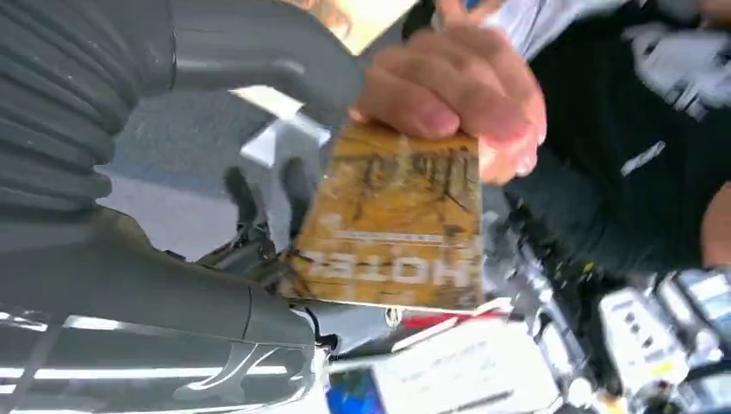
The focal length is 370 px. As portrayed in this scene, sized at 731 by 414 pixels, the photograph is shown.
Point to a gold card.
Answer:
[391,216]

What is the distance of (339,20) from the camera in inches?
18.69

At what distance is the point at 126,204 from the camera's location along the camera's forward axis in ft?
5.813

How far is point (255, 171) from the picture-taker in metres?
1.839
